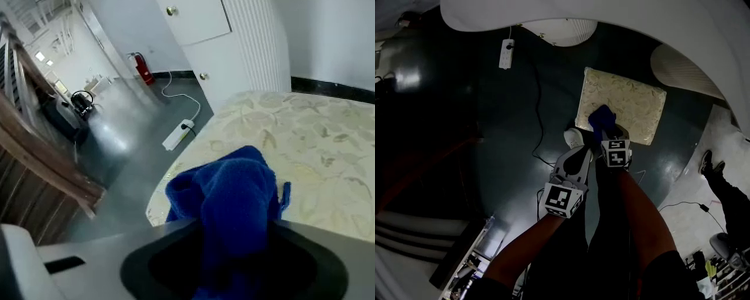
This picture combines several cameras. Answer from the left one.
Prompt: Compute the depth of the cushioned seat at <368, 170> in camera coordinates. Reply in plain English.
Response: The cushioned seat at <368, 170> lies at roughly 6.8 cm from the camera.

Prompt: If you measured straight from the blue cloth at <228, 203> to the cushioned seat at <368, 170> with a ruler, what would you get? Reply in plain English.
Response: Measured point to point, the blue cloth at <228, 203> and the cushioned seat at <368, 170> are 12.2 cm apart.

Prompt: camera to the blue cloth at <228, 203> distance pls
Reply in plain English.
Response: The estimated depth of the blue cloth at <228, 203> from the camera is 8.5 cm.

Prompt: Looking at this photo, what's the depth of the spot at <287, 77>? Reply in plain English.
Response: The spot at <287, 77> lies at roughly 45.8 cm from the camera.

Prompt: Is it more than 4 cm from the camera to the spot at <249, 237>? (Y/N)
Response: Y.

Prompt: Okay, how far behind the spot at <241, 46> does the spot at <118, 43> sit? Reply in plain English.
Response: Relative to the camera, the spot at <118, 43> is deeper than the spot at <241, 46> by 177.4 cm.

